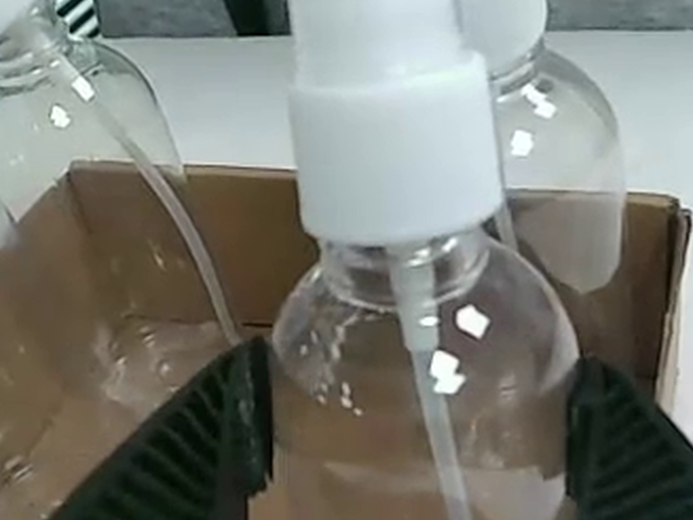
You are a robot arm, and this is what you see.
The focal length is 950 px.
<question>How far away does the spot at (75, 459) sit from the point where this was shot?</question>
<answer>0.249 m.</answer>
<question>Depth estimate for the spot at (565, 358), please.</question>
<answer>0.128 m.</answer>
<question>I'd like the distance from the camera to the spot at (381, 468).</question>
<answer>0.124 m.</answer>
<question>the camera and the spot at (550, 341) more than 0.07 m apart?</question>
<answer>Yes.</answer>
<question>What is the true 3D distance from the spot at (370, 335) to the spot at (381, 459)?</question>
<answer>0.017 m.</answer>
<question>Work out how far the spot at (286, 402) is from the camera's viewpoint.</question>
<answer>0.130 m.</answer>
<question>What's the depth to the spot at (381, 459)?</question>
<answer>0.123 m.</answer>
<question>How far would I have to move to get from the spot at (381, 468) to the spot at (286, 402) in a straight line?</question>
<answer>0.016 m.</answer>
